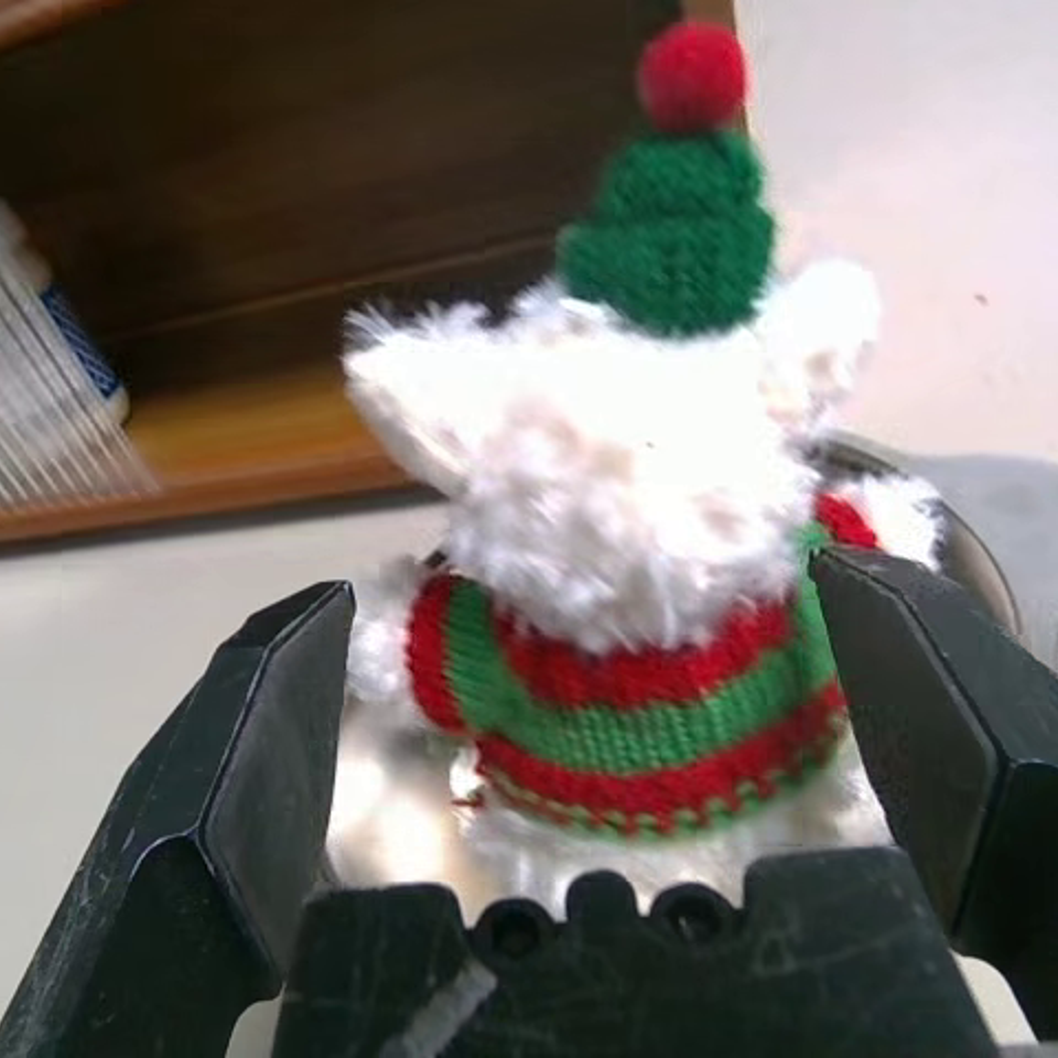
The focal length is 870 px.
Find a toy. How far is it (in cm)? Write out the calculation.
Location: (613, 633)
Endpoints: (637, 142), (647, 870)
Span in pixels = √((647 - 637)² + (870 - 142)²) = 728 px
Actual span ≈ 10.4 cm
Distance from the camera = focal length × actual span / span in pixels = 870 × 10.4 / 728 = 12.4 cm
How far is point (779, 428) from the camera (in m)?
0.122
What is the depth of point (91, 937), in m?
0.061
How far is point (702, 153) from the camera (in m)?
0.118
